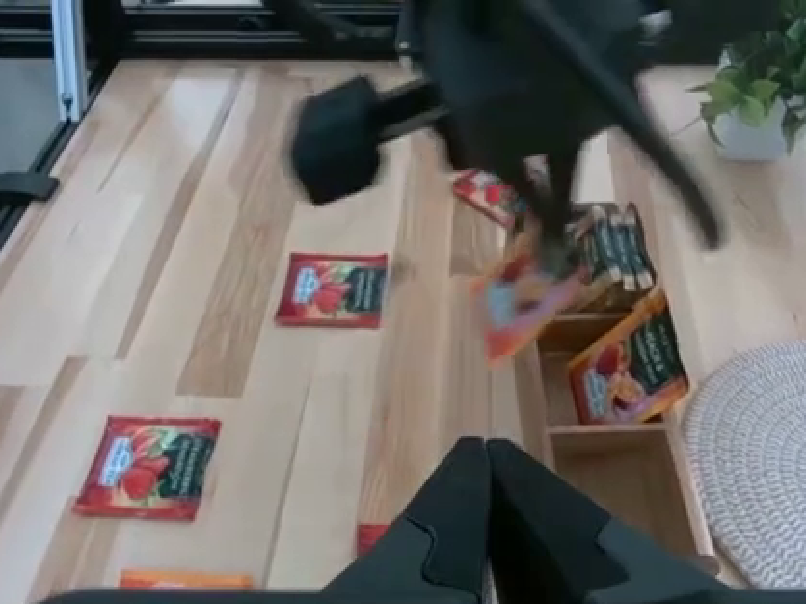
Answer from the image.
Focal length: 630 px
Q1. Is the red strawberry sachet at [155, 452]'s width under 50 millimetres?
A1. No

